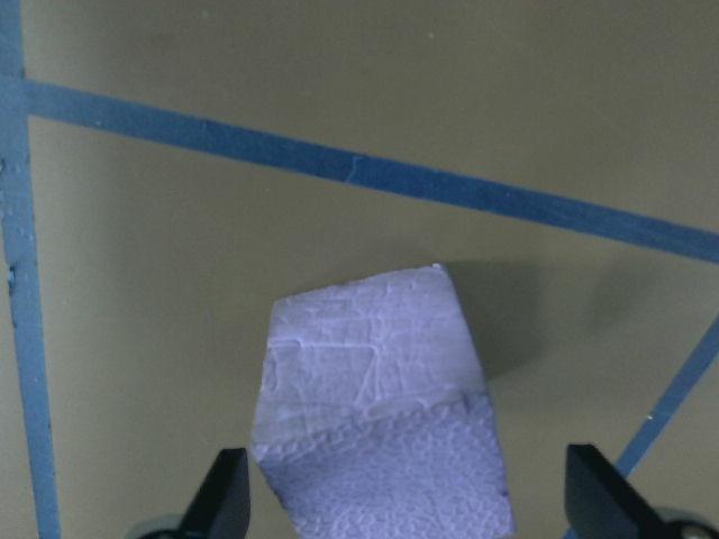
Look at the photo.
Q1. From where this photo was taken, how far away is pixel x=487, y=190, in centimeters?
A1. 15.8 cm

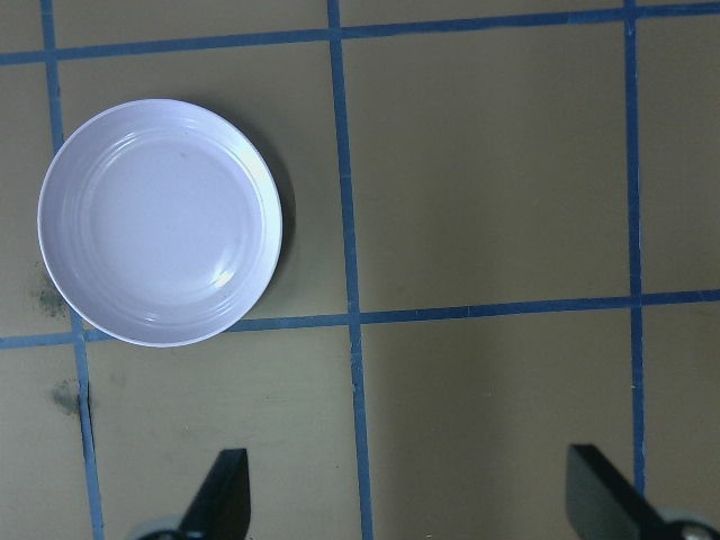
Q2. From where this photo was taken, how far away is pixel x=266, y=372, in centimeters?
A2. 45.0 cm

